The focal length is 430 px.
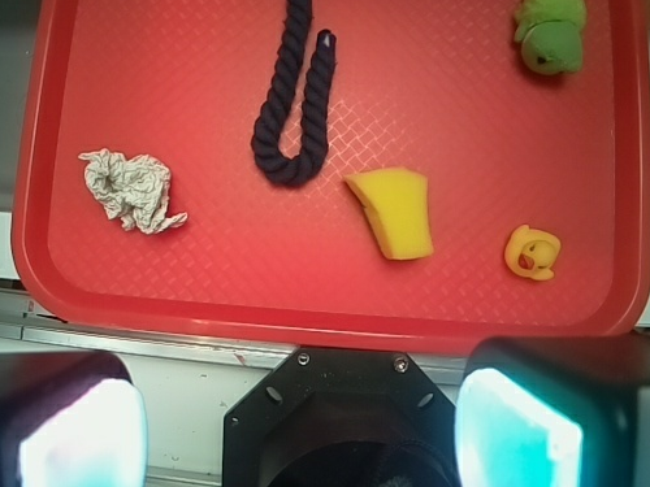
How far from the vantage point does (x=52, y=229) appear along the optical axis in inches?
10.95

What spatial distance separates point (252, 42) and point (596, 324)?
0.979 feet

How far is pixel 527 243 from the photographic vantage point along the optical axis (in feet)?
0.93

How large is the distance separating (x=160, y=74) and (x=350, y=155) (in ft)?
0.47

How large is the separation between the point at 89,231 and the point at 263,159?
0.13 m

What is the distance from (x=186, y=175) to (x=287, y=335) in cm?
12.6

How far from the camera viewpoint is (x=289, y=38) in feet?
0.92

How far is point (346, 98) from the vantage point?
0.29 meters

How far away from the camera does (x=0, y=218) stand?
292mm

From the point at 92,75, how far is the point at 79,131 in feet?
0.14

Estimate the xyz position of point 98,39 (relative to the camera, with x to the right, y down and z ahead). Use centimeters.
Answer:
(-16.2, -14.7, 28.3)

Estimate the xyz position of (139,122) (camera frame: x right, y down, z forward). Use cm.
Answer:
(-12.8, -8.4, 28.3)

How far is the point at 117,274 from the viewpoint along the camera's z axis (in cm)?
27.9

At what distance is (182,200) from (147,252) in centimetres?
4.2

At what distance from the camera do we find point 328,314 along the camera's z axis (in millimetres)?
283

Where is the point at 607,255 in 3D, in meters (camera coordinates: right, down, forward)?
(0.192, 0.008, 0.296)

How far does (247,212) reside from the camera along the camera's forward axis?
11.19 inches

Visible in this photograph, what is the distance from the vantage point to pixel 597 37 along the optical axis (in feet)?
0.98
